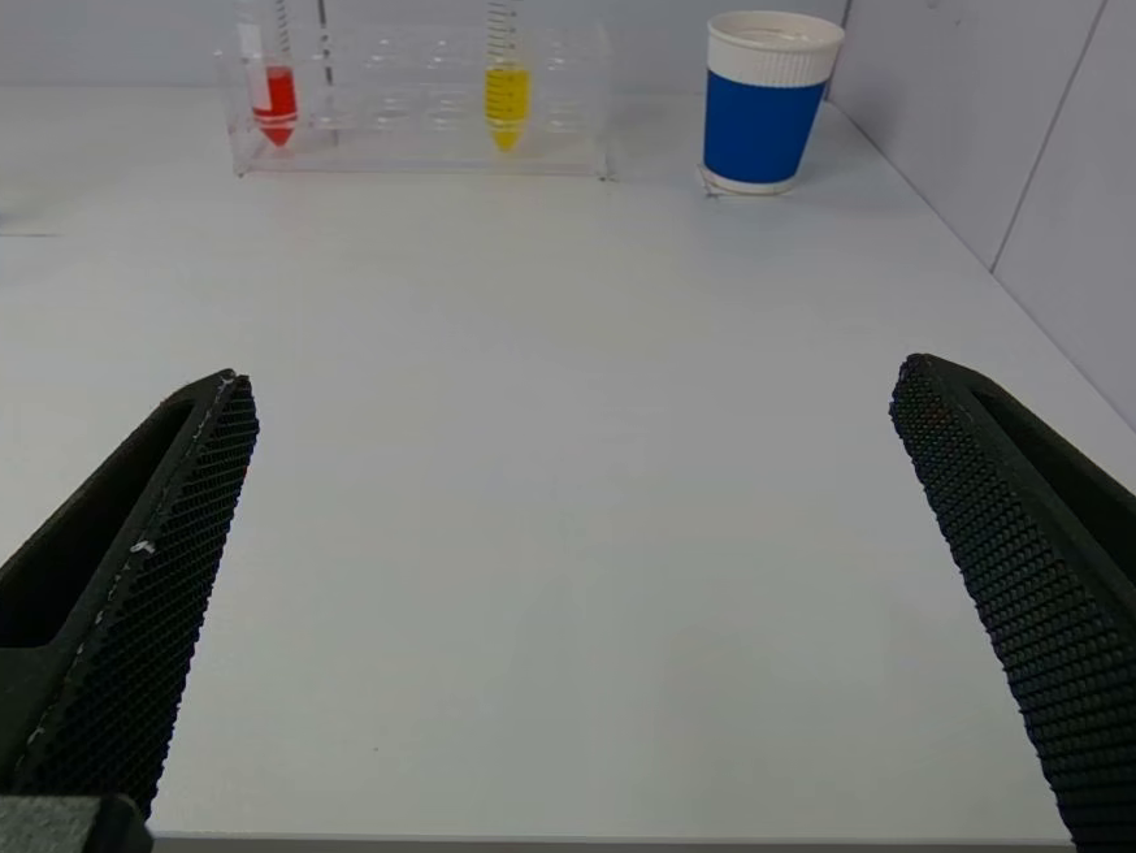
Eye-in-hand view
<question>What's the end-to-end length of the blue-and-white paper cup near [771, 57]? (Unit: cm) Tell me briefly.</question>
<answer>The longest side of the blue-and-white paper cup near [771, 57] is approximately 11.0 centimeters.</answer>
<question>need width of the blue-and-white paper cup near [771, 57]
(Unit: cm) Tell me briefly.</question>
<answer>The blue-and-white paper cup near [771, 57] has a width of 6.3 centimeters.</answer>
